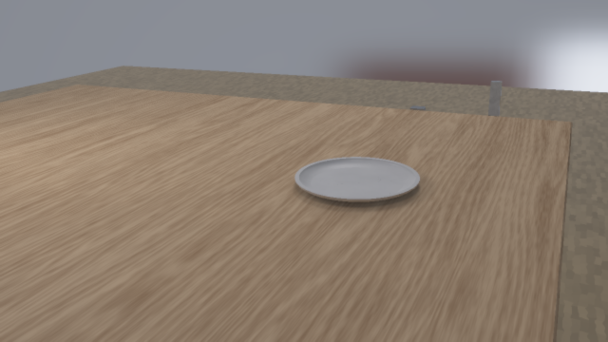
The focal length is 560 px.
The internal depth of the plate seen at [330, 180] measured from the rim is 0.3 inches.
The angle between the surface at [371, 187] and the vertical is 90 degrees.
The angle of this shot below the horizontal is 19 degrees.
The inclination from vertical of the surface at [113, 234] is 90 degrees.
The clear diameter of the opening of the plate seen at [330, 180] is 5.2 inches.
